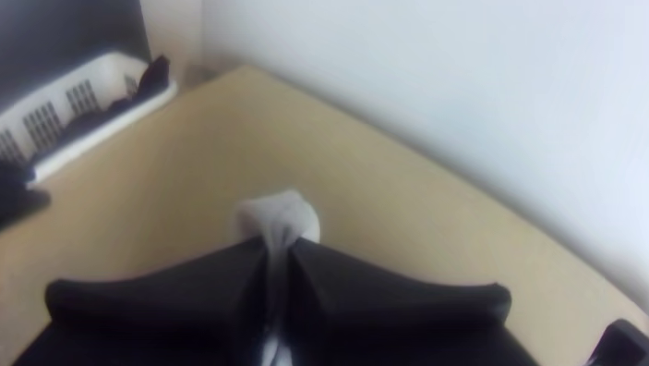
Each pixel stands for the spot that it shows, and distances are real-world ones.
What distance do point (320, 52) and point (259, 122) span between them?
0.777ft

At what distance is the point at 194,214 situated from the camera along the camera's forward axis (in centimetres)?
36.3

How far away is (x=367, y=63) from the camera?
56.8 cm

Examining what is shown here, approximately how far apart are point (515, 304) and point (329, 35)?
1.838 feet

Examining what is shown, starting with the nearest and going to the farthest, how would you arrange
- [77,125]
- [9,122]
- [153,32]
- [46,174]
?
[46,174] < [9,122] < [77,125] < [153,32]

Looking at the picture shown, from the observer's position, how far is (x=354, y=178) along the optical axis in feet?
1.42

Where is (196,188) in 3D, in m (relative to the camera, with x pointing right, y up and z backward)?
(-0.167, -0.008, -0.392)

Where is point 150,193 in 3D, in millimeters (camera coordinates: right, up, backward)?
(-230, -17, -376)

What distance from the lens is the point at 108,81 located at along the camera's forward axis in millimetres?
698

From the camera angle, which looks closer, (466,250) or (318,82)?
(466,250)

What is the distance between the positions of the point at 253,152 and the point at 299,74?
0.33m

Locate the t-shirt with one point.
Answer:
[278,214]

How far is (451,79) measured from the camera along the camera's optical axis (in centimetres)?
48.1

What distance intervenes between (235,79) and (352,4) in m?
0.27

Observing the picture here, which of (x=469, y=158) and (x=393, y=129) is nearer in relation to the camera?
(x=469, y=158)

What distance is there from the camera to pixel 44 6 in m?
0.71

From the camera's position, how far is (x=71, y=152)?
386mm

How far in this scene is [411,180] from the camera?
44.1 cm
